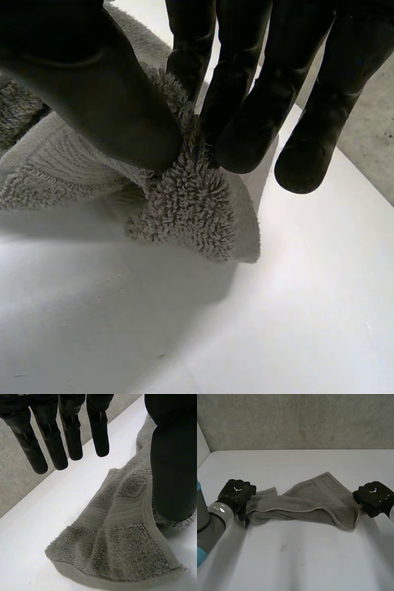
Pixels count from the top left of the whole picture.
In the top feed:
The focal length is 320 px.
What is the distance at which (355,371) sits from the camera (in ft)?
0.766

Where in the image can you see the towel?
[185, 206]

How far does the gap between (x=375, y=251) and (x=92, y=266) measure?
351 millimetres

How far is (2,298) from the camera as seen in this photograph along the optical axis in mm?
139

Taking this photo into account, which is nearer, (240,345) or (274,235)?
(240,345)

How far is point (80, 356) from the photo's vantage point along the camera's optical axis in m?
0.142

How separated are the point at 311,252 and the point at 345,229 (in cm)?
10.5

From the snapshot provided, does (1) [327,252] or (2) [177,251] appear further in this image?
(1) [327,252]

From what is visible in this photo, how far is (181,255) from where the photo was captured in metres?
0.212

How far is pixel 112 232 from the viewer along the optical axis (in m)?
0.193

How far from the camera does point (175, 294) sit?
0.625ft

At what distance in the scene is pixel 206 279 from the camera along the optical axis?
211 millimetres

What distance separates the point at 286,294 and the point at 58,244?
6.55 inches

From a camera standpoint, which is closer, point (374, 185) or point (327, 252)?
point (327, 252)

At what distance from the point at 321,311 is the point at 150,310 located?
0.493ft

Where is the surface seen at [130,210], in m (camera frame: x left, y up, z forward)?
(0.043, -0.009, 0.210)

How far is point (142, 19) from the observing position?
1.528ft

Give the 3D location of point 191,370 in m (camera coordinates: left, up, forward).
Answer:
(0.003, -0.089, 0.166)
